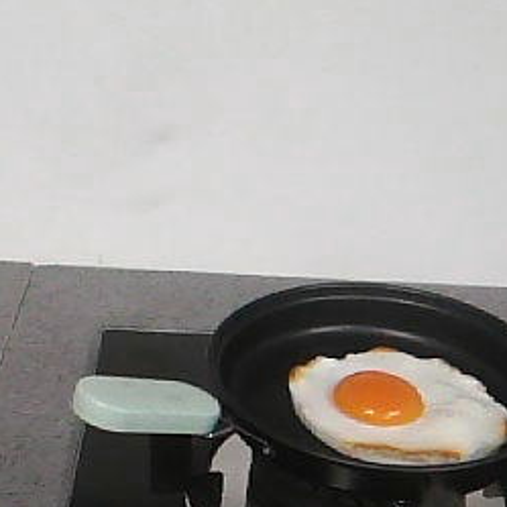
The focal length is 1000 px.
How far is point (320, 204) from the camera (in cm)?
72.6
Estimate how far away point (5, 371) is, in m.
0.623
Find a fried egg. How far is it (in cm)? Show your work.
Pixel: (383, 406)
Edge pixels: (294, 405), (503, 405)
Span in pixels = 503 − 294 = 209 px
True span ≈ 10.1 cm
Distance from the camera = focal length × true span ÷ span in pixels = 1000 × 10.1 ÷ 209 = 48.3 cm
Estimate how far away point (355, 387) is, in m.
0.475
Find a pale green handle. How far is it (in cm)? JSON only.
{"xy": [127, 406], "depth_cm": 38.9}
